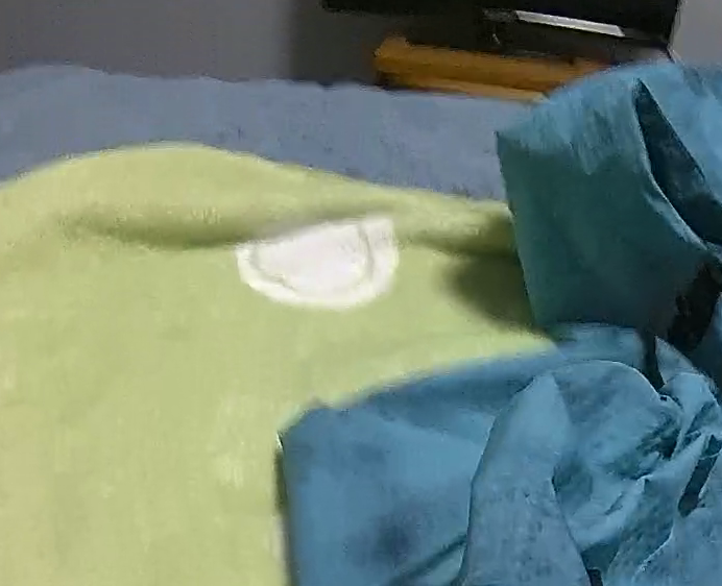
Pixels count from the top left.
Of the blue bedsheet at (x=186, y=114) and the spot at pixel (x=349, y=261), the camera is farther from the blue bedsheet at (x=186, y=114).
The distance from the camera to the spot at pixel (x=355, y=198) is 53.3 centimetres.
Measured point to point, the green blanket at (x=8, y=406) and the blue bedsheet at (x=186, y=114) are 47.2 centimetres apart.
The picture puts the green blanket at (x=8, y=406) at a depth of 34.1 centimetres.
